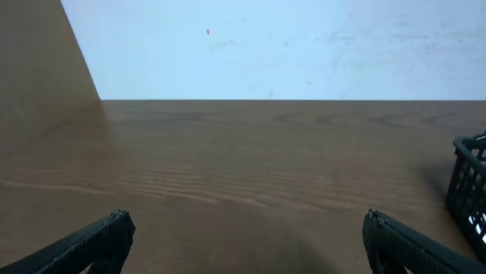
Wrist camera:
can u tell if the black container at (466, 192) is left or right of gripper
right

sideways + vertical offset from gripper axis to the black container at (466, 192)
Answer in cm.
right 23.6 and down 9.5

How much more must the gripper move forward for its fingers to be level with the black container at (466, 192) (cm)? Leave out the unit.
13.7

